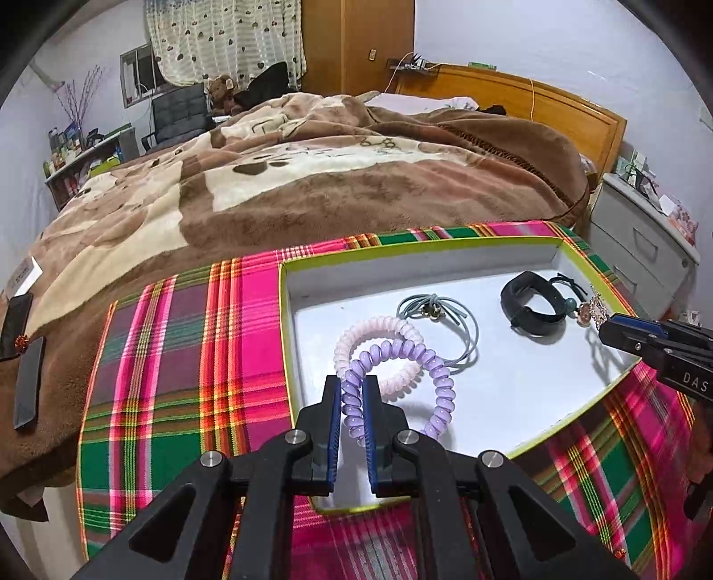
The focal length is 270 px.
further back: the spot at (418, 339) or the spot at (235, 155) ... The spot at (235, 155)
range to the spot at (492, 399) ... 14.6 cm
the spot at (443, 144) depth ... 72.4 cm
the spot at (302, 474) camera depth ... 6.3 cm
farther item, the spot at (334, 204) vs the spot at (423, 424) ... The spot at (334, 204)
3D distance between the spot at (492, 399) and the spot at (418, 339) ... 6.1 cm
